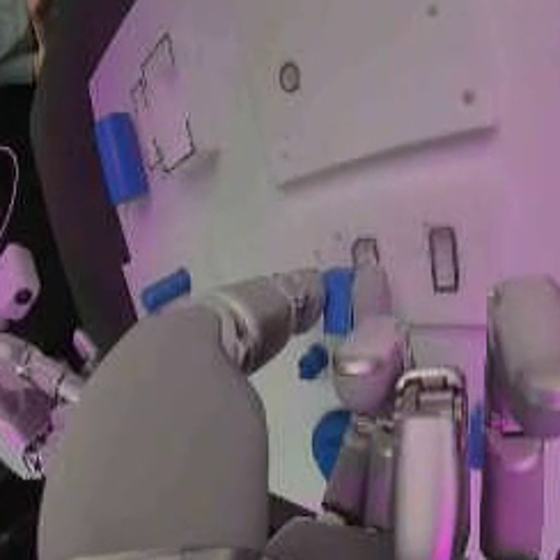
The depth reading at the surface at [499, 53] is 9.5 cm.
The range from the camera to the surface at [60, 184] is 47.4 cm.
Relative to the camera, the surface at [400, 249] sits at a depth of 13.7 cm.
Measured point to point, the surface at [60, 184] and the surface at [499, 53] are 60.7 cm apart.
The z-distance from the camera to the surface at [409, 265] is 13.5 cm.
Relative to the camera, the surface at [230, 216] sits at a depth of 21.2 cm.
